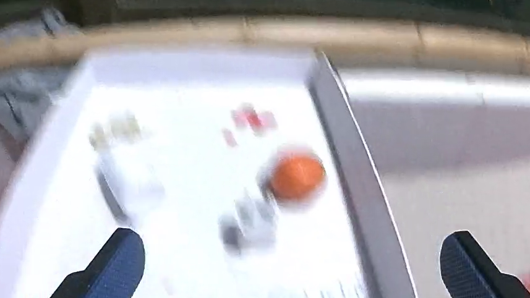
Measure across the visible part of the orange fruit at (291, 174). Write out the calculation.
True span ≈ 3.5 cm
Endpoints: (277, 162), (315, 194)
Span in pixels = sqrt((315 - 277)^2 + (194 - 162)^2) = 50 px
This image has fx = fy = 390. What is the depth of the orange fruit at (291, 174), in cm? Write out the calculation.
Distance = focal length * true span / span in pixels = 390 * 3.5 / 50 = 27.3 cm
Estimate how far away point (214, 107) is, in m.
0.37
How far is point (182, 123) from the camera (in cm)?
34.5
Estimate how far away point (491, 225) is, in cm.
28.2
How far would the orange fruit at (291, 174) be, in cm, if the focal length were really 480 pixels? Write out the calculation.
Distance = focal length * true span / span in pixels = 480 * 3.5 / 50 = 33.6 cm
